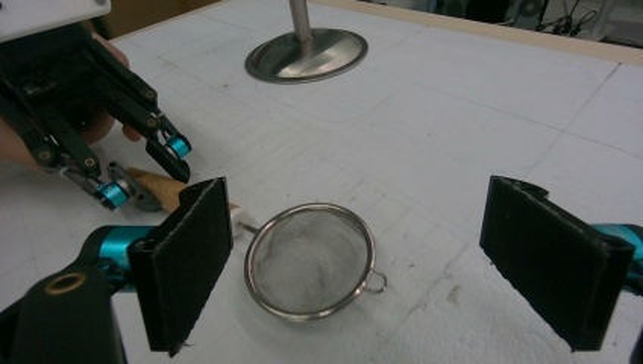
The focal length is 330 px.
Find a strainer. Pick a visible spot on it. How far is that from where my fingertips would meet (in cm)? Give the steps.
Where the fingertips would meet: pixel (347, 200), depth ≈ 11.2 cm
Strainer: pixel (311, 251), depth ≈ 19.3 cm
Ahead = object depth − fingertip depth = 19.3 − 11.2 = 8.1 cm
Right of the fingertips ≈ -1.4 cm
Down from the fingertips ≈ 3.4 cm
Distance = √(ahead² + right² + down²) = √(8.1² + (-1.4)² + 3.4²) = 8.9 cm
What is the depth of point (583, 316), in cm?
6.4
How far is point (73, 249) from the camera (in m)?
0.217
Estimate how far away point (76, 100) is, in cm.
22.1
